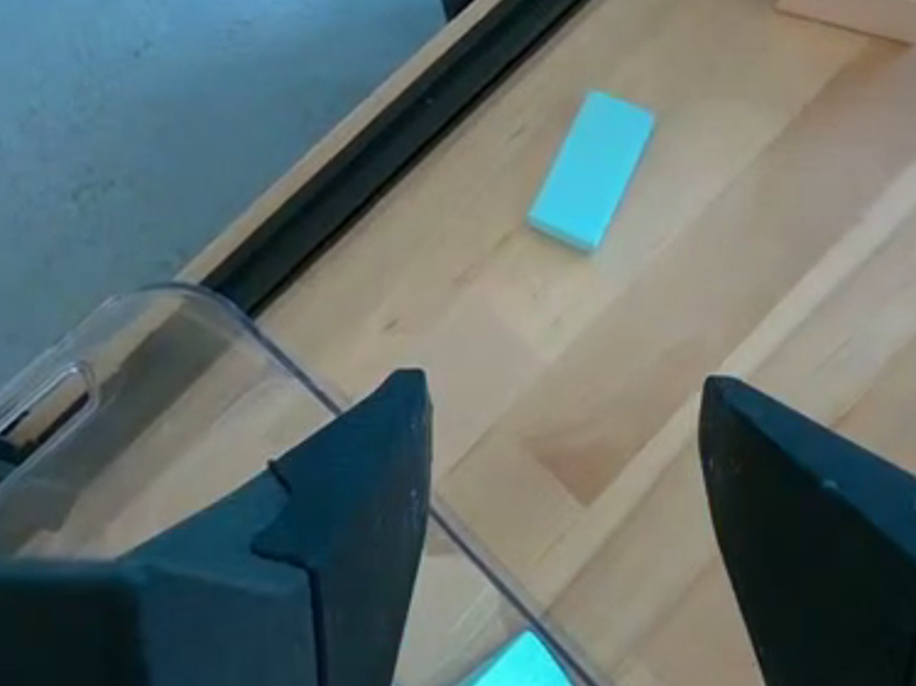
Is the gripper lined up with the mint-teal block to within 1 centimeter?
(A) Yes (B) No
B
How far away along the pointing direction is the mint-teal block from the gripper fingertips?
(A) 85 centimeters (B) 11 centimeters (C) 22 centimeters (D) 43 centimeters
C
